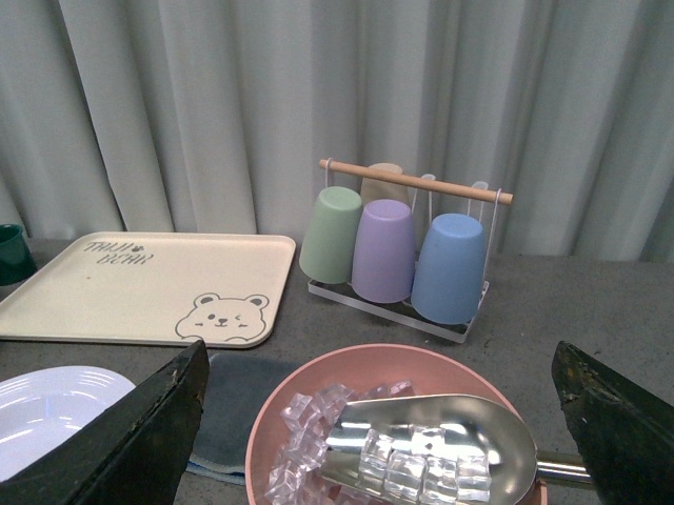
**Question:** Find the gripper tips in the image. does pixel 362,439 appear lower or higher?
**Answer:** lower

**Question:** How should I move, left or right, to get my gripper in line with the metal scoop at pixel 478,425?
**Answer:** right

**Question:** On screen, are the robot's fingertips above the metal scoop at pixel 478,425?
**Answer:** yes

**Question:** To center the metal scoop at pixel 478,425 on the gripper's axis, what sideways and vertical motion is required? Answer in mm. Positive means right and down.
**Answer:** (92, 183)

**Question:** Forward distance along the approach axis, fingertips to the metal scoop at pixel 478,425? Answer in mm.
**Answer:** 122

